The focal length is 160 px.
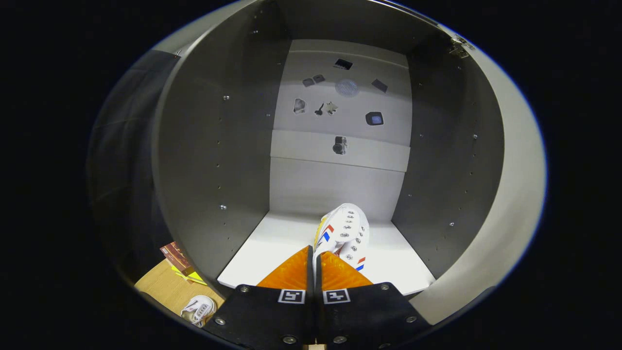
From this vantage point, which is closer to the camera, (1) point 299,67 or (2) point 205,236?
(2) point 205,236

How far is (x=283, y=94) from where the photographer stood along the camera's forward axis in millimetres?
327

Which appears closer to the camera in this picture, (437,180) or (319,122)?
(437,180)

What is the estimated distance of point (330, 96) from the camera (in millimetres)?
328

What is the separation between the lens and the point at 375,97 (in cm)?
32.4

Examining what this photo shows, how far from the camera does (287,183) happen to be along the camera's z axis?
395 millimetres

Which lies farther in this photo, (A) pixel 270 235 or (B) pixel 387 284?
(A) pixel 270 235

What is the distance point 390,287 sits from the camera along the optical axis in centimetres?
6.0

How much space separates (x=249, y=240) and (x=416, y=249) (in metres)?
0.328

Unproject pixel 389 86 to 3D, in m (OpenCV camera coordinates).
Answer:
(0.193, -0.280, 0.309)

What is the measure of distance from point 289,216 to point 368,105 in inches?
14.77

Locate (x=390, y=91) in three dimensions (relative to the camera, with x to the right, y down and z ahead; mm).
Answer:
(193, -264, 314)

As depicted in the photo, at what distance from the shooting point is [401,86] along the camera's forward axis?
1.001ft

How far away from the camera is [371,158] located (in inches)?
14.59

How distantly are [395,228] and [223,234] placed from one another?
0.380 metres

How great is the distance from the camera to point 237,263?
0.197 m

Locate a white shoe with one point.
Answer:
(344, 232)

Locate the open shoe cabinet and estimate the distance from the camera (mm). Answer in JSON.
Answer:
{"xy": [204, 160], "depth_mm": 143}

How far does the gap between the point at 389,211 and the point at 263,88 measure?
0.456 metres

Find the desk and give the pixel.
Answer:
(163,287)
